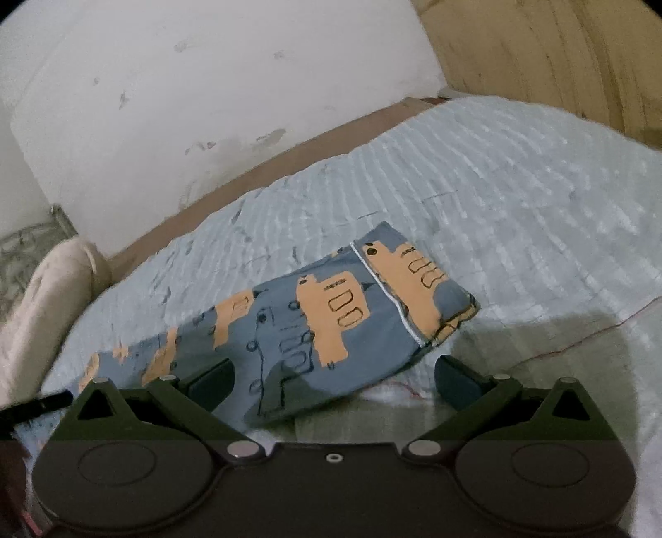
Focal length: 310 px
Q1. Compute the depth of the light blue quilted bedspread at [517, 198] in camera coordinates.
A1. It's 208 millimetres away.

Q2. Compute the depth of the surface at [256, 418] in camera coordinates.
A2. It's 157 millimetres away.

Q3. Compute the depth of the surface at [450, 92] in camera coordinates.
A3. It's 944 millimetres away.

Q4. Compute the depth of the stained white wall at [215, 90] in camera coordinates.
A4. It's 1087 millimetres away.

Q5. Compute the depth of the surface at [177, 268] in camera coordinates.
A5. It's 473 millimetres away.

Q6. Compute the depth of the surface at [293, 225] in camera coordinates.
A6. It's 363 millimetres away.

